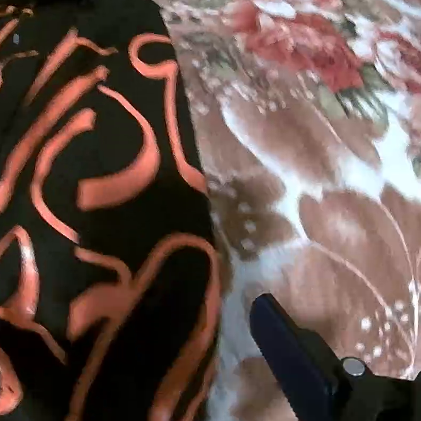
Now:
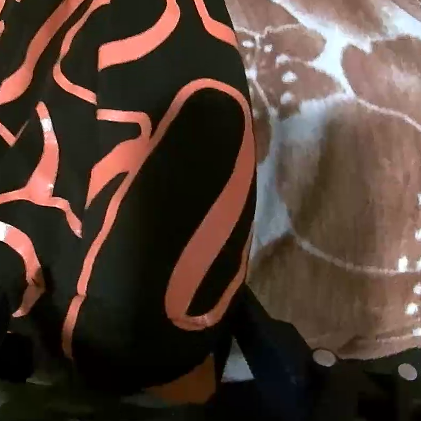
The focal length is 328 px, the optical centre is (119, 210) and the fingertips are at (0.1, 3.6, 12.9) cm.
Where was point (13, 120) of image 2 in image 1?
out of view
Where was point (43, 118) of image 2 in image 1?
[24, 245]
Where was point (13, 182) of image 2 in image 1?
out of view
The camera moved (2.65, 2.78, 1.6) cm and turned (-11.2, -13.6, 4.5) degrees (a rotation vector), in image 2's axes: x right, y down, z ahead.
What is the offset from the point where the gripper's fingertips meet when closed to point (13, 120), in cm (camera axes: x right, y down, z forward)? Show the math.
In image 1: out of view, so can't triangulate
Estimated depth ≈ 15.1 cm
Right of the camera ≈ -5.2 cm
Down from the camera ≈ -4.5 cm
From the fingertips = (right, down, depth) - fingertips = (-5.2, -4.5, 15.1) - (0.1, 3.6, 12.9) = (-5.3, -8.1, 2.2) cm
Between the fingers? no
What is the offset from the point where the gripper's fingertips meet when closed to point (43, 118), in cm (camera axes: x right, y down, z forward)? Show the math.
In image 1: (24, 245)
Lens distortion: small
Corrected for the turn = (24, 245) rotated by (11.2, 13.6, -4.5) degrees = (105, 184)
Shift in y = 184 - 118 = 66 px
Pixels from centre = 184 - 210 = -26 px
Depth = (focal length × move down - pixels from centre × move ahead) / shift = (328 × 2.78 - (-26) × 1.6) / 66 = (911.84 - (-41.6)) / 66 = 953.44 / 66 = 14.4 cm
Right of the camera ≈ -3.5 cm
Down from the camera ≈ -4.3 cm
From the fingertips = (right, down, depth) - fingertips = (-3.5, -4.3, 14.4) - (0.1, 3.6, 12.9) = (-3.6, -7.9, 1.5) cm
Between the fingers? no
